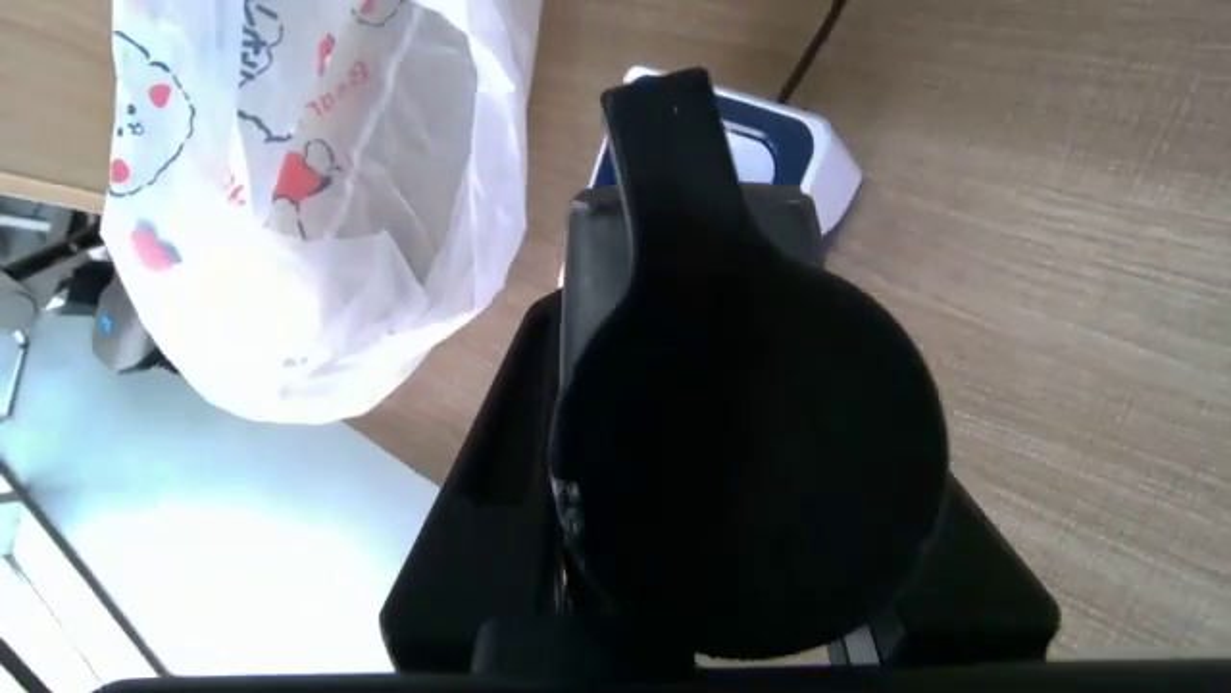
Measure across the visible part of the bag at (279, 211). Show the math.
Physical span ≈ 22.0 cm
Edge pixels: (104, 211), (524, 211)
Span in the image = 524 − 104 = 420 px
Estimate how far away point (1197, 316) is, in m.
0.223
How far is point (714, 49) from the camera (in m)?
0.320
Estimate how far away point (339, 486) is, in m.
1.463
